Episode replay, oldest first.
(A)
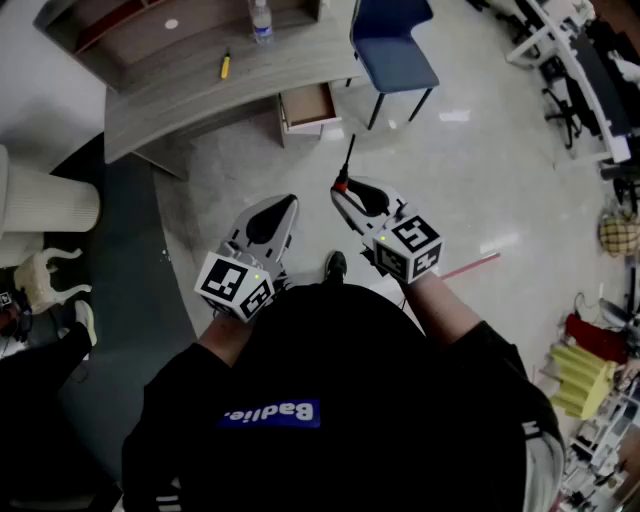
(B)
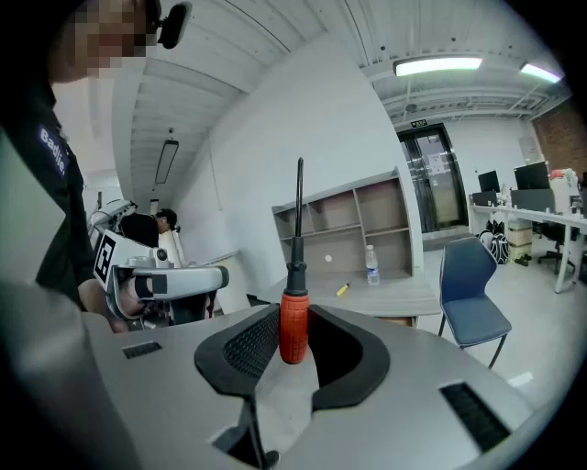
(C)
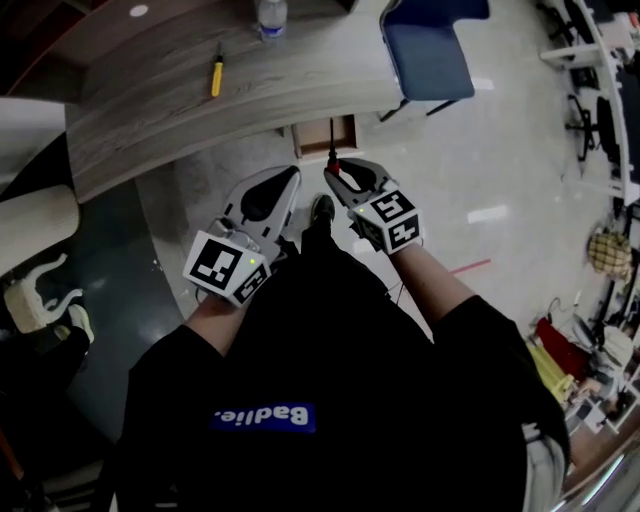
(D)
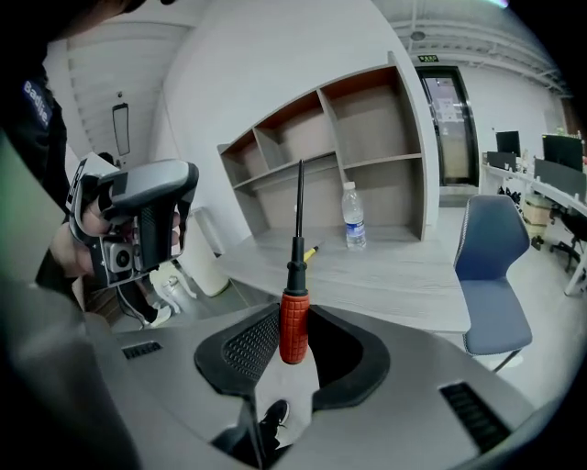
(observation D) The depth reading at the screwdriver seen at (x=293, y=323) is 0.1 m.
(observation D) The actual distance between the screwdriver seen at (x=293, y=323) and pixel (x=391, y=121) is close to 0.6 m.
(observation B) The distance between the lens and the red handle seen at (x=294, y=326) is 0.1 m.
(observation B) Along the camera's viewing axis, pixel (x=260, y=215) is 1.3 m out.
